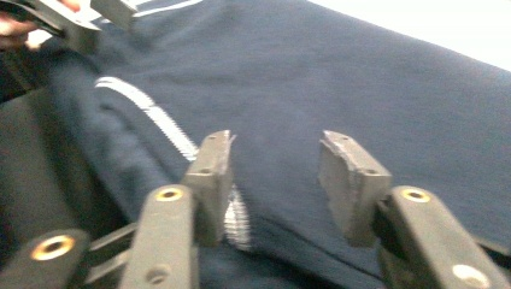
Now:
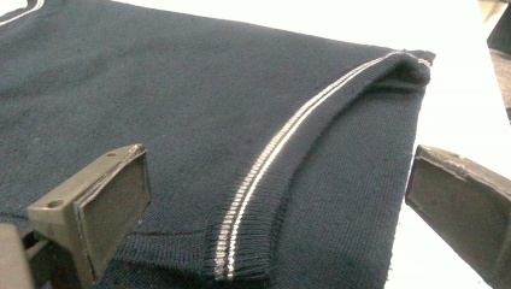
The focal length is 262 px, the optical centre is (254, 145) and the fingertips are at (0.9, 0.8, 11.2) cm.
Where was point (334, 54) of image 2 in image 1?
out of view
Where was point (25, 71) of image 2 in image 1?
[230, 59]
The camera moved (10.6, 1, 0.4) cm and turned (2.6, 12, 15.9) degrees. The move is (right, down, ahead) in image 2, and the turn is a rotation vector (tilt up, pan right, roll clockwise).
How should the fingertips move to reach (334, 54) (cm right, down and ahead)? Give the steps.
Same point in image 1: out of view, so can't triangulate
Depth: about 23.2 cm
Right of the camera = (x - centre x) * depth / focal length = (334 - 254) * 23.2 / 262 = 7.1 cm
Down from the camera = (y - centre y) * depth / focal length = (54 - 145) * 23.2 / 262 = -8.1 cm
From the fingertips = (right, down, depth) - fingertips = (7.1, -8.1, 23.2) - (0.9, 0.8, 11.2) = (6.2, -8.9, 12.0) cm
Would the fingertips close on that exact spot? no
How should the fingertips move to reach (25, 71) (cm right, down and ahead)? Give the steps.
Same point in image 1: (230, 59)
Lens distortion: small
Corrected for the turn = (230, 59) rotated by (-2.6, -12, -15.9) degrees = (152, 86)
Parallax in x = 152 - 25 = 127 px
Pixels from centre = 152 - 254 = -102 px
Depth = (focal length * move right - pixels from centre * move ahead) / parallax = (262 * 10.6 - (-102) * 0.4) / 127 = (2777.2 - (-40.8)) / 127 = 2818 / 127 = 22.2 cm
Right of the camera = (x - centre x) * depth / focal length = (25 - 254) * 22.2 / 262 = -19.4 cm
Down from the camera = (y - centre y) * depth / focal length = (71 - 145) * 22.2 / 262 = -6.3 cm
From the fingertips = (right, down, depth) - fingertips = (-19.4, -6.3, 22.2) - (0.9, 0.8, 11.2) = (-20.3, -7.1, 11.0) cm
Would the fingertips close on that exact spot? no
